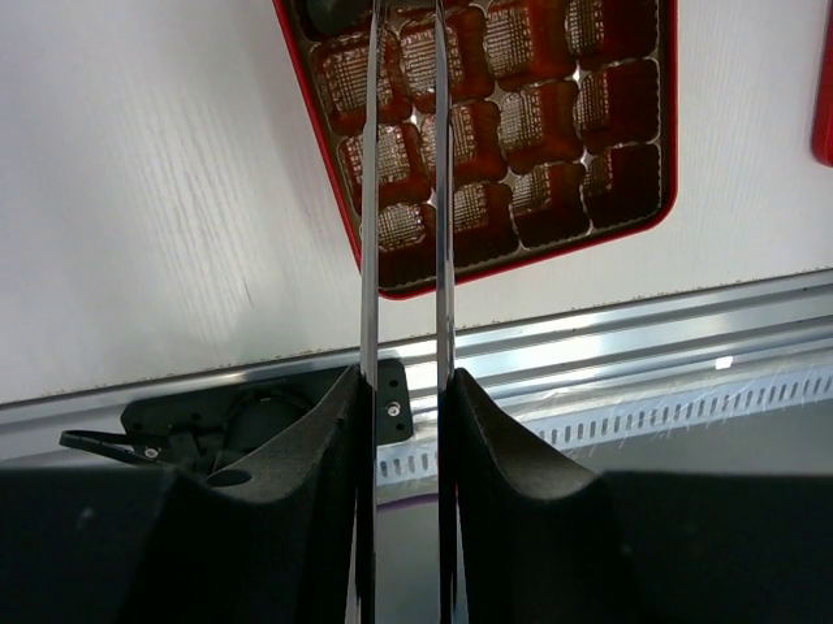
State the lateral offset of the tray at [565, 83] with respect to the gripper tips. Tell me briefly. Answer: Approximately 3.2 inches right.
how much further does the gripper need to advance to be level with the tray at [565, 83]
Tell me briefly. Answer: About 7.0 inches.
